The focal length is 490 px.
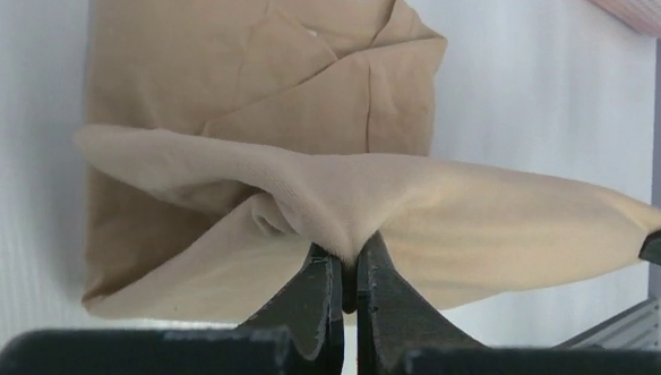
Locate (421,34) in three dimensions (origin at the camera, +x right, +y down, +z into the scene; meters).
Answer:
(0.077, -0.128, 0.404)

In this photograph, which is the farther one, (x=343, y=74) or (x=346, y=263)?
(x=343, y=74)

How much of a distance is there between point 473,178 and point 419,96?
0.24 m

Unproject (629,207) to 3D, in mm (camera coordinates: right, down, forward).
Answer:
(158, 11, 249)

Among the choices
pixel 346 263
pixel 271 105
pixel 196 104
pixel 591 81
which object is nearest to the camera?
pixel 346 263

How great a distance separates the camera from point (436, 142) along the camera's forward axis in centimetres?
42.4

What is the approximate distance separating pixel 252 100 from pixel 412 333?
10.37 inches

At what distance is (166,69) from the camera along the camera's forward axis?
11.19 inches

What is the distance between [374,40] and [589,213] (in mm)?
212

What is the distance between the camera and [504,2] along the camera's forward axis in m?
0.47

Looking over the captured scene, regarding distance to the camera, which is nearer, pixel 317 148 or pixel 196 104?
pixel 196 104

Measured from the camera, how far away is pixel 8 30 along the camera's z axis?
244 mm

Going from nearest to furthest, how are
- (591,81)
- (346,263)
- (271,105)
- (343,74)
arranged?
1. (346,263)
2. (271,105)
3. (343,74)
4. (591,81)

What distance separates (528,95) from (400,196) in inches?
16.10

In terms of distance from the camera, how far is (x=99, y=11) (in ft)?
0.87

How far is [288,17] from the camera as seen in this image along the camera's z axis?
327 mm

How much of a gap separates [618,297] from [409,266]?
2.022 feet

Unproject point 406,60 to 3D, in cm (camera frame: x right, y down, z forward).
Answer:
(6.2, -10.3, 39.2)

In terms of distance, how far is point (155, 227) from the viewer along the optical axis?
27.7 cm

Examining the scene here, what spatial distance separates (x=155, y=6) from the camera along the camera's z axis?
0.28 meters

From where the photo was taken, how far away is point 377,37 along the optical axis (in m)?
0.38

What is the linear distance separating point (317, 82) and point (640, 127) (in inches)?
21.57

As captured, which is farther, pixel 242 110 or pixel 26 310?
pixel 242 110
